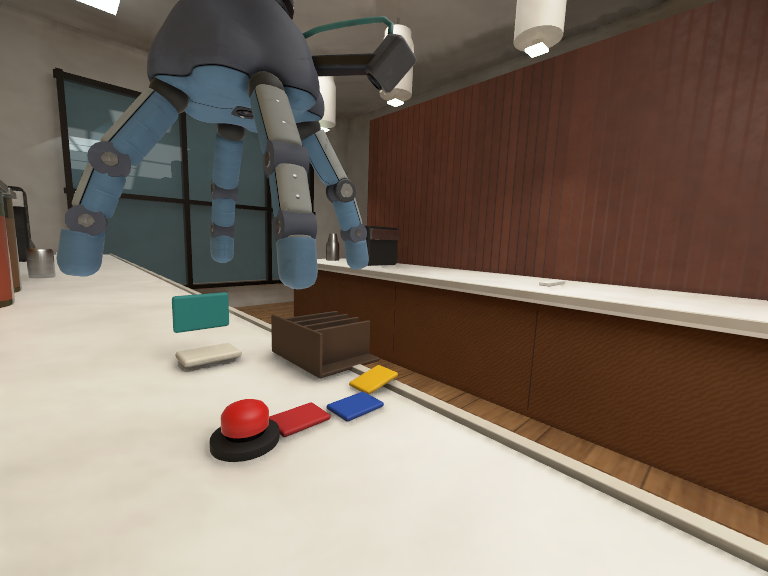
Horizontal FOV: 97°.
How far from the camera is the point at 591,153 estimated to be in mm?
2805

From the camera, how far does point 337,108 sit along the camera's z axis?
6.015 m

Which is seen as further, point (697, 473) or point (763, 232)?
point (763, 232)

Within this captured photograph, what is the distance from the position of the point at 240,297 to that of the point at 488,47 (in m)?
4.919

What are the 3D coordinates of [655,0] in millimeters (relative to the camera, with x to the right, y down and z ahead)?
(2513, -2661, 3142)

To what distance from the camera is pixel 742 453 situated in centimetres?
158.4

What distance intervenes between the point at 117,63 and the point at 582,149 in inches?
210.89

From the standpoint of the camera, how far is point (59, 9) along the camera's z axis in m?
3.577

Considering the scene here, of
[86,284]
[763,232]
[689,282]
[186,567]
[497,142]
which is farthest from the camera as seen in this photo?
[497,142]

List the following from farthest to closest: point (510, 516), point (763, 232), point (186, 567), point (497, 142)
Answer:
point (497, 142) > point (763, 232) > point (510, 516) > point (186, 567)

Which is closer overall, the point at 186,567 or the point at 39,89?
the point at 186,567

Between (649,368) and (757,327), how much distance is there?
1.554 ft

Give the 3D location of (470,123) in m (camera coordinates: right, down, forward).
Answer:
(0.914, -1.737, 3.585)

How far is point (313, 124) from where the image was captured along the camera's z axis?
0.778 feet

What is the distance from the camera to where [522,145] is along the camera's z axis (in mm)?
3208

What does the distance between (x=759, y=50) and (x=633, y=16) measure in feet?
5.591

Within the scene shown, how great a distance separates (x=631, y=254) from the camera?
2.657 m

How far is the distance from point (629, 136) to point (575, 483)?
3.142m

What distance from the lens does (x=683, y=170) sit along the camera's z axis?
2405mm

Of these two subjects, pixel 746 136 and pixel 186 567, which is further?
pixel 746 136

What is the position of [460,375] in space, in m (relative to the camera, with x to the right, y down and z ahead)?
(0.608, 0.695, 2.698)

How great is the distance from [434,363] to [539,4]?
265.1 cm

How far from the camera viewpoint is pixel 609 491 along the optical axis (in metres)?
0.333
